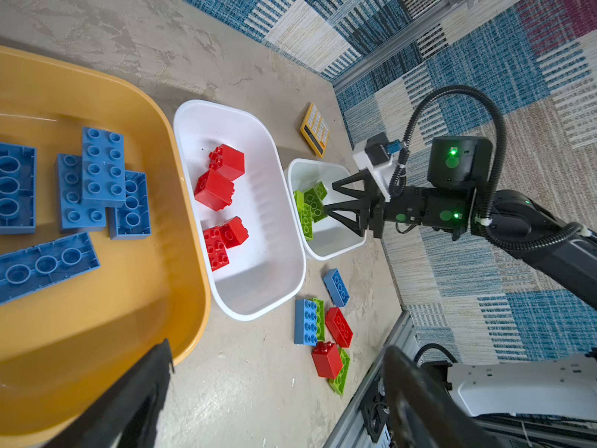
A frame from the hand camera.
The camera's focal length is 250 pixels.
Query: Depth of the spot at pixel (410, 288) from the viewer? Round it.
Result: Depth: 83 cm.
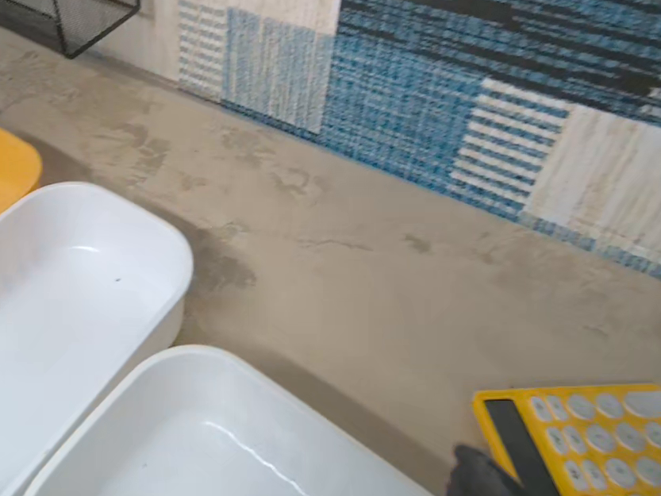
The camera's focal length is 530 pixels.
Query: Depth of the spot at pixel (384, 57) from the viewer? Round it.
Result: Depth: 53 cm.
